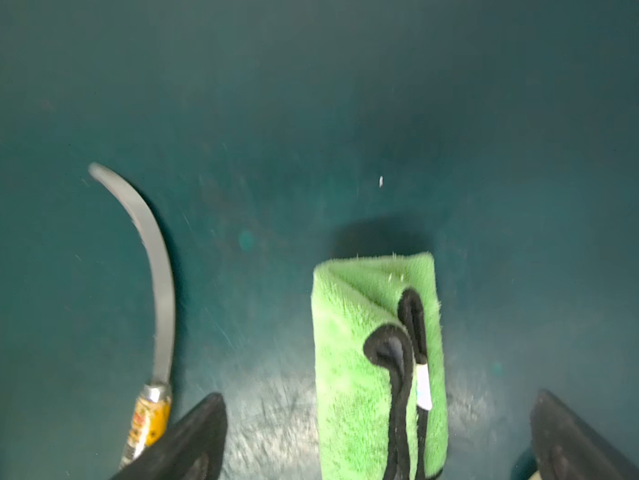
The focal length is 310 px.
Check: pixel (536, 272) nearer than 400 mm to camera? Yes or no? -> yes
Find the depth of pixel (154, 220). Tell me briefly. -> Estimated at 267 mm.
How far does pixel (566, 401) sit from pixel (232, 249)? Tell me briefly. -> approx 282 mm
Checking: how far is pixel (246, 244) from my camera right now? Tell me briefly. -> Roughly 256 mm.
